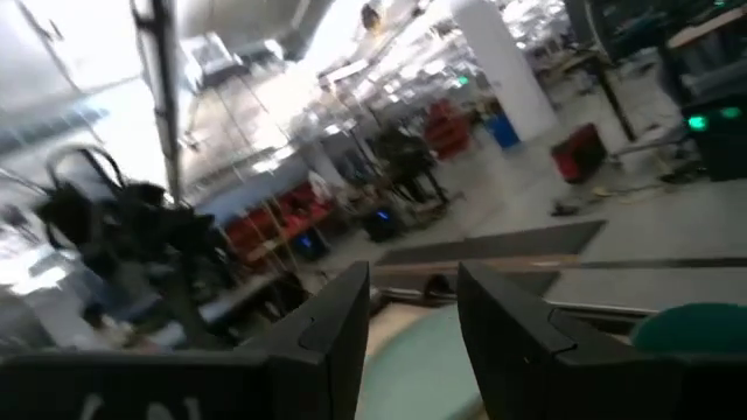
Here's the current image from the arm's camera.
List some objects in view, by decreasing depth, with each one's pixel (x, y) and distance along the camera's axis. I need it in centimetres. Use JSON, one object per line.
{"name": "white pillar", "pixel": [315, 154], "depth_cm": 517.2}
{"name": "blue bin", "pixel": [500, 126], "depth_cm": 473.1}
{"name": "white pillar", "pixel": [524, 102], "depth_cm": 412.1}
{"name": "red box", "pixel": [579, 156], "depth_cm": 325.6}
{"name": "light green plate", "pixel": [425, 371], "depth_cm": 54.8}

